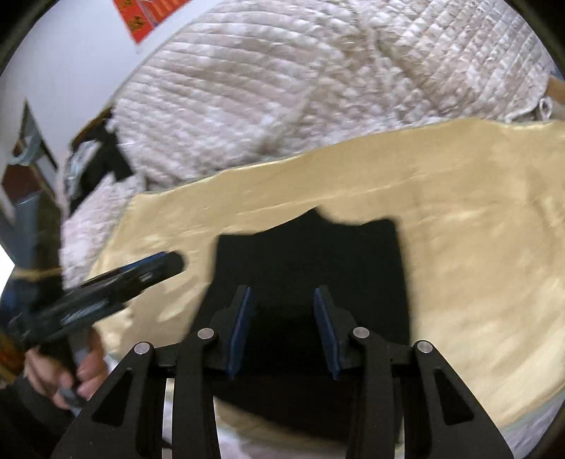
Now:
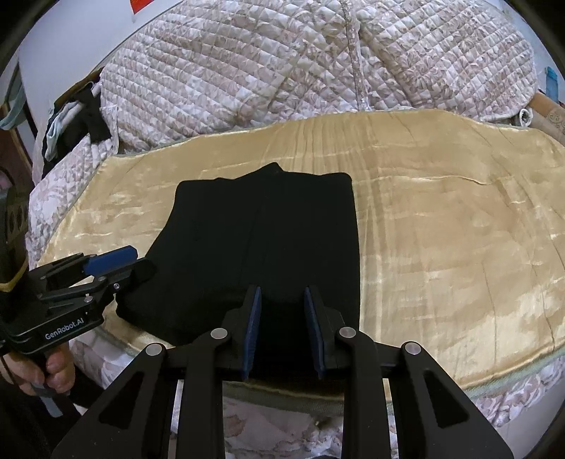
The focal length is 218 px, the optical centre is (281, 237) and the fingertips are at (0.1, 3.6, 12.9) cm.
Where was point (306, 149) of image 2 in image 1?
[344, 183]
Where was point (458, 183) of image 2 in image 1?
[501, 211]
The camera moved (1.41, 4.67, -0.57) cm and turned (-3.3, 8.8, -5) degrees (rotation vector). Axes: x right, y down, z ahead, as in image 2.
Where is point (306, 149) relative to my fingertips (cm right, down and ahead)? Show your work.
Match in image 1: (344, 183)
Lens distortion: too large to triangulate
Estimated depth ≈ 31.1 cm
Right of the camera ≈ 3.8 cm
Down from the camera ≈ -13.2 cm
Offset = (right, down, depth) - fingertips = (3.8, -13.2, 31.1) - (0.1, 3.6, 12.9) = (3.7, -16.8, 18.2) cm
Would the fingertips close on that exact spot? no
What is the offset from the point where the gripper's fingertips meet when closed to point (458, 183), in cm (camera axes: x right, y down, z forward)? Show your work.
Match in image 1: (501, 211)
Lens distortion: too large to triangulate
Estimated depth ≈ 18.4 cm
Right of the camera ≈ 20.6 cm
Down from the camera ≈ -6.2 cm
Offset = (right, down, depth) - fingertips = (20.6, -6.2, 18.4) - (0.1, 3.6, 12.9) = (20.5, -9.8, 5.5) cm
Would the fingertips close on that exact spot? no
